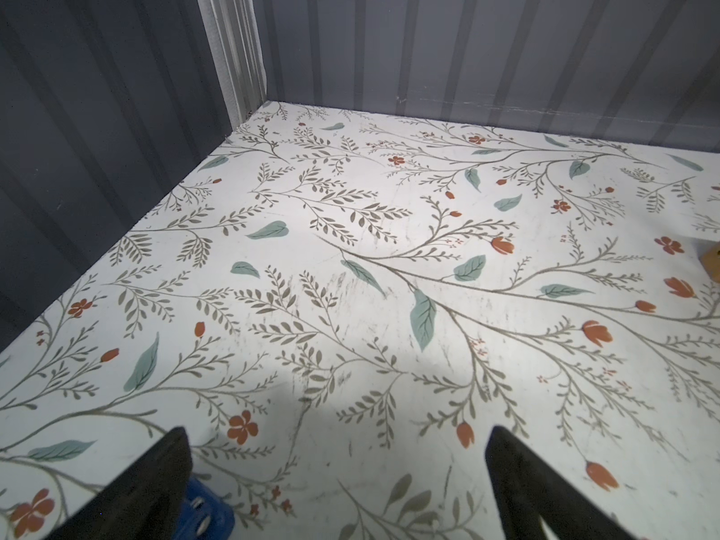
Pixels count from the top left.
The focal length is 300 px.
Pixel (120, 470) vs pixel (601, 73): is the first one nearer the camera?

yes

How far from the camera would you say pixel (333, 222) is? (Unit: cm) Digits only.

24.0

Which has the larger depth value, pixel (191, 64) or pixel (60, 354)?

pixel (191, 64)

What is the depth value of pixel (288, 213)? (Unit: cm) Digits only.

24.4

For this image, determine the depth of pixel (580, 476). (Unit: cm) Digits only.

14.1

